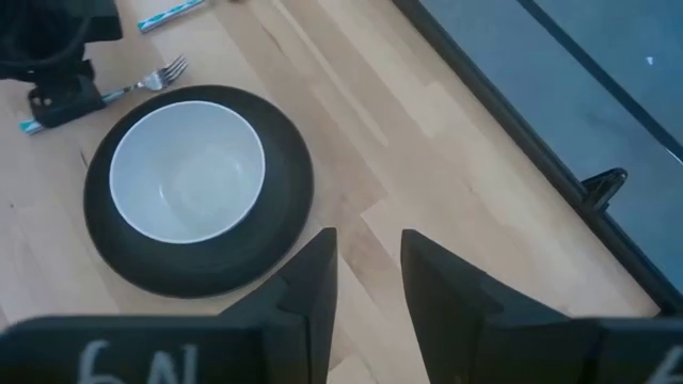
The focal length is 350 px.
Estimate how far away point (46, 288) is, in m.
0.37
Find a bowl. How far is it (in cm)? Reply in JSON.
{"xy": [188, 161], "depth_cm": 40.0}
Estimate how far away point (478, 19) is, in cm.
161.4
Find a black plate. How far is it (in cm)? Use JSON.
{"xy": [197, 270], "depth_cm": 35.8}
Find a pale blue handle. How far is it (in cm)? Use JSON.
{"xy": [145, 26], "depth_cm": 47.3}
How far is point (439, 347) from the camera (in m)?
0.08
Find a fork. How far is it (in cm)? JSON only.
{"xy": [160, 79], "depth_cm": 45.6}
